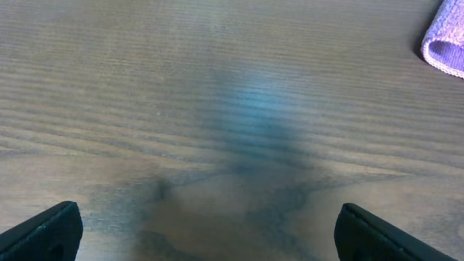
What's the distance to the cloth located at [449, 44] from the camera position?
(A) 11 cm
(B) 16 cm
(C) 24 cm
=> C
What lateral offset separates the cloth located at [449, 44] from the gripper's fingertips?
(A) left: 22 cm
(B) right: 22 cm
=> B
